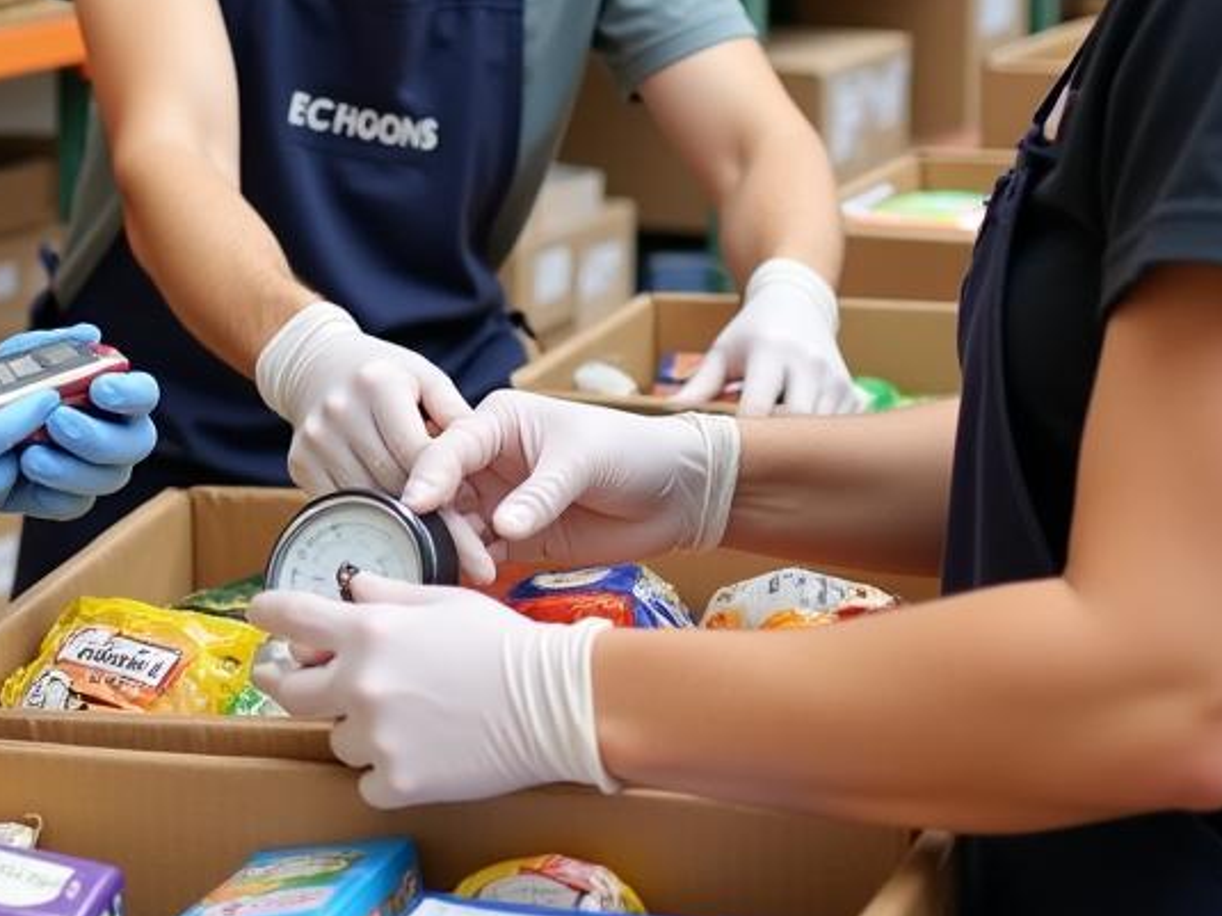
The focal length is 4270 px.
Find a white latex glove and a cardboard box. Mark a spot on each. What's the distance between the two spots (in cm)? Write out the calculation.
White latex glove: at (435, 690), depth: about 197.3 cm
Cardboard box: at (706, 316), depth: about 303.5 cm
Offset across the image: about 27.2 cm
Depth offset = 303.5 - 197.3 = 106.2 cm
Straight-line distance = sqrt(offset across the image^2 + depth offset^2) = sqrt(27.2^2 + 106.2^2) = 109.6 cm
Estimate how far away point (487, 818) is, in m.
2.010
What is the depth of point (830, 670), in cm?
189.1
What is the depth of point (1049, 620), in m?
1.842
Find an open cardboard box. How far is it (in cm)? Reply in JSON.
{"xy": [172, 572], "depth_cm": 244.8}
